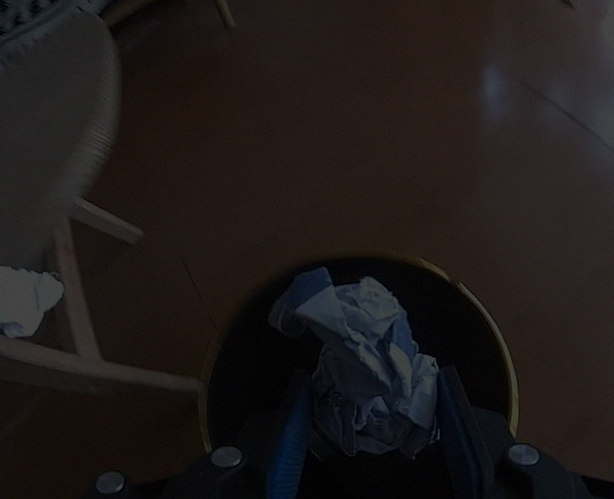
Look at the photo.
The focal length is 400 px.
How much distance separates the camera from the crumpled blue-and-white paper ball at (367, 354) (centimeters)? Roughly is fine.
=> I'd estimate 9cm.
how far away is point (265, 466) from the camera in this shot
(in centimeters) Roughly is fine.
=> That's 8cm.
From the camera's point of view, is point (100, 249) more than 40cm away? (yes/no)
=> yes
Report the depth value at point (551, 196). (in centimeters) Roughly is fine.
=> It's 58cm away.
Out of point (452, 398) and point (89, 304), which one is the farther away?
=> point (89, 304)
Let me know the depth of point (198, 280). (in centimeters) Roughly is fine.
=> Looks like 68cm.
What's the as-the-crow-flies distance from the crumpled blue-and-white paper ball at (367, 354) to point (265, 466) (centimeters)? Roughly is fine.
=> About 4cm, straight-line.
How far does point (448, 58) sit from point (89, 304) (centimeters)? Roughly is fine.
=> About 96cm.
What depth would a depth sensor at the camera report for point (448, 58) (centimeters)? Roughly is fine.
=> Roughly 83cm.
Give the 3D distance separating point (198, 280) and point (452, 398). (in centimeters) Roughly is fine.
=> Straight line: 63cm.
